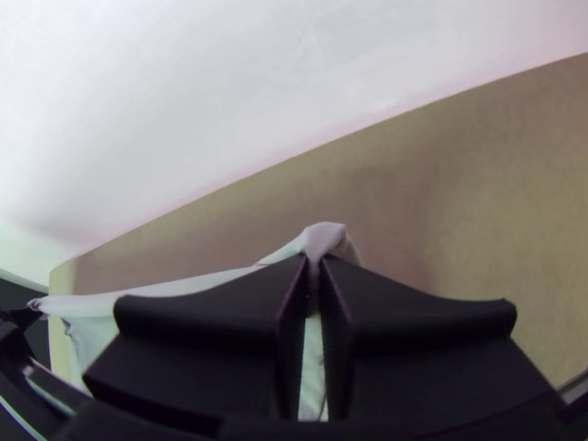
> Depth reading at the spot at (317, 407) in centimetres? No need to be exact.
~14 centimetres
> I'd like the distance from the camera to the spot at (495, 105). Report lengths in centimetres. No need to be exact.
~15 centimetres
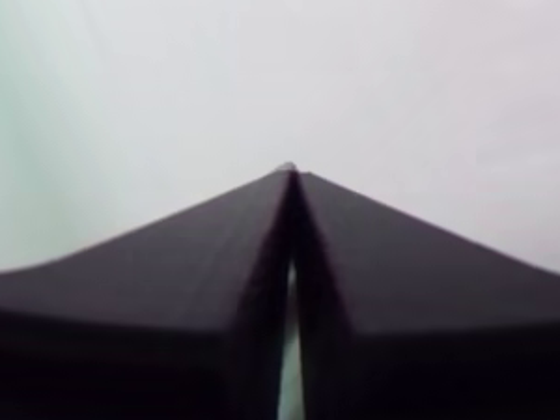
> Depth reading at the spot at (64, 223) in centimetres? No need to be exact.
~96 centimetres
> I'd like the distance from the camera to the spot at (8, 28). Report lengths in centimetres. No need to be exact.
~81 centimetres
